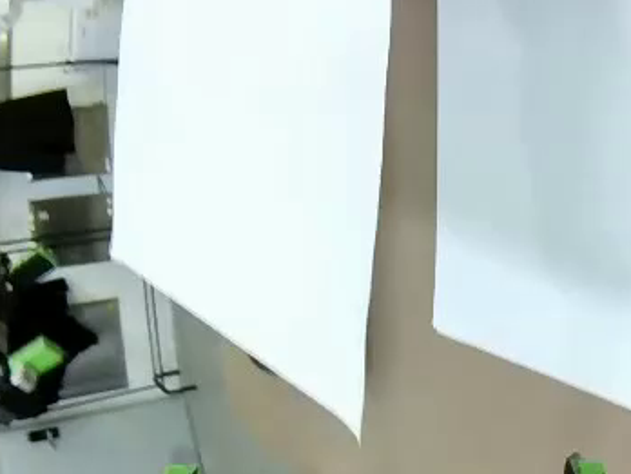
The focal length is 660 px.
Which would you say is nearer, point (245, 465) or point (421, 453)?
point (421, 453)

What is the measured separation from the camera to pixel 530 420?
369 millimetres

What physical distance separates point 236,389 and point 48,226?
3.666 m

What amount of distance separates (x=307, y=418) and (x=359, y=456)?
0.331 feet

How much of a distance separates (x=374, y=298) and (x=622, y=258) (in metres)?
0.237

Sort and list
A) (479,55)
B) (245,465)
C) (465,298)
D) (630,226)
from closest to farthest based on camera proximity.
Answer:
(630,226) < (479,55) < (465,298) < (245,465)

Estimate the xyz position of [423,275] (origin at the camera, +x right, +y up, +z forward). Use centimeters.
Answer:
(7.5, -2.6, 45.1)

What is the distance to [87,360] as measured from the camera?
4.495 m

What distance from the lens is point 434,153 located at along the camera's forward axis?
427mm

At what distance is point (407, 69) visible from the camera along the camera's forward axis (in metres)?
0.441

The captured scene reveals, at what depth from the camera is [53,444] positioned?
4313 mm

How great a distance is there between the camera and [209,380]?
4.145 m

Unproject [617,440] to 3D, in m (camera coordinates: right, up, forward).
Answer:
(0.159, -0.107, 0.310)

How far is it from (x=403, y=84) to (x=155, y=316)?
4.551 metres

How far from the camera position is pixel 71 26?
3.942 m

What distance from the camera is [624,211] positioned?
0.975 ft

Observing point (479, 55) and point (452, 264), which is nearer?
point (479, 55)

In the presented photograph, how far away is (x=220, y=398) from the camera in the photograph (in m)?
3.995

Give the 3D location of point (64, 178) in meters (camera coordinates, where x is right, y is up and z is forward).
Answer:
(-1.653, 0.393, 4.103)

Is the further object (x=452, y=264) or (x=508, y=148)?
(x=452, y=264)

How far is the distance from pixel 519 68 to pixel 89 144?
4181 millimetres

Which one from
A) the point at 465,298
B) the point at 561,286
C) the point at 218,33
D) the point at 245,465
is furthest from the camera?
the point at 245,465

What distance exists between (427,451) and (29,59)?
4169mm
